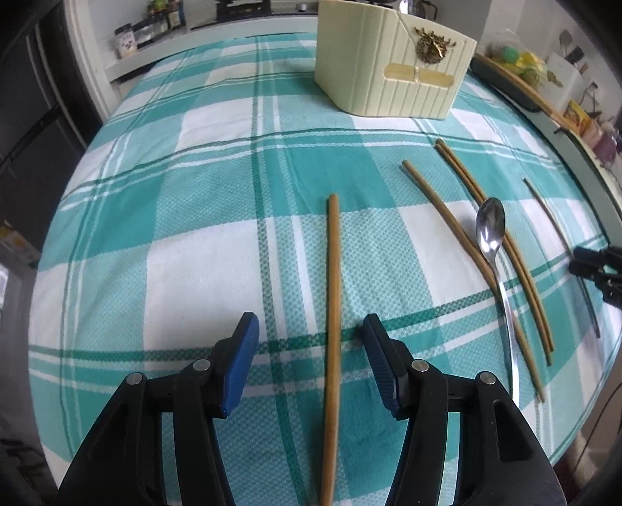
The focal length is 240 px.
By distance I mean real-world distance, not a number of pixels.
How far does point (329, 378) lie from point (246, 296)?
0.062 m

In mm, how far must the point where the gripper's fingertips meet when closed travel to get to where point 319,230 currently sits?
55

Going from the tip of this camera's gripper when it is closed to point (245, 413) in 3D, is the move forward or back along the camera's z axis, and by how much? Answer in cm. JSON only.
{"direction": "back", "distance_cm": 3.1}

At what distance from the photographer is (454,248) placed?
0.484 feet

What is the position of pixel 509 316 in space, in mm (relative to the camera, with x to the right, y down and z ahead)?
(143, 42, 123)

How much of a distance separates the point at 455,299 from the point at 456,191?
0.328ft

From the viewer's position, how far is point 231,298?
0.127m

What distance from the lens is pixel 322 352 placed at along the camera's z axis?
0.382 ft

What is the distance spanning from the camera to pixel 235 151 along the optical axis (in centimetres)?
18.2

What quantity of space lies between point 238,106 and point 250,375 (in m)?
0.257

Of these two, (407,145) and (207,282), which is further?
(407,145)

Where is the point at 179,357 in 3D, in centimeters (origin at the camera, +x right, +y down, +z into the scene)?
(-7.2, 5.5, 11.0)

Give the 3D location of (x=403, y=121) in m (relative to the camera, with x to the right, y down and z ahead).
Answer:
(0.104, -0.151, 0.220)

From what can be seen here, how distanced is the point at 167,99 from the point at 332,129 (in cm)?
25.5

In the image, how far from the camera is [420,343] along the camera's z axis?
0.119 m

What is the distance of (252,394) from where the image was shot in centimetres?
10.5

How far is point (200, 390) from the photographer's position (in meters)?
0.064

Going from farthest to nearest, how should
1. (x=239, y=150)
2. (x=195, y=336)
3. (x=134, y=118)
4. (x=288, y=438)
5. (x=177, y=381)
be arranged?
1. (x=134, y=118)
2. (x=239, y=150)
3. (x=195, y=336)
4. (x=288, y=438)
5. (x=177, y=381)

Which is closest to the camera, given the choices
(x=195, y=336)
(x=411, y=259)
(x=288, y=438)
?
(x=288, y=438)

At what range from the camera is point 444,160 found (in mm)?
193

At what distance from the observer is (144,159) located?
18.1cm

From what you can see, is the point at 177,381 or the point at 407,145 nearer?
the point at 177,381

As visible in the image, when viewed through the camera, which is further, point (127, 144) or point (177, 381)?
point (127, 144)

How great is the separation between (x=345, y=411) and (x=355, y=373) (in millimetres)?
21

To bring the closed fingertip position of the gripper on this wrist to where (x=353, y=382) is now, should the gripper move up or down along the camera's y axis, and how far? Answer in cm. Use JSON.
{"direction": "down", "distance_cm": 2.9}

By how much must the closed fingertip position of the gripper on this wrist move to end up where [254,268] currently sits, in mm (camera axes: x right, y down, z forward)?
(-31, -29, 5)
